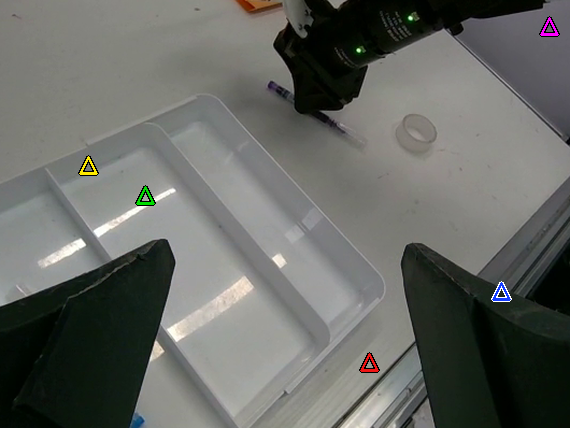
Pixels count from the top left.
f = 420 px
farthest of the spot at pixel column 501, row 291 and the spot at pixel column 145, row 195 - The spot at pixel column 145, row 195.
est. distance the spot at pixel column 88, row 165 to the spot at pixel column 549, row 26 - 70.3cm.
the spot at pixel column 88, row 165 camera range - 38.8cm.
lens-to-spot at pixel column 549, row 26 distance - 64.7cm.
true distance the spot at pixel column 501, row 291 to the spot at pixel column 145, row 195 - 35.7cm.
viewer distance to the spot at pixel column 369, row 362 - 38.7cm.
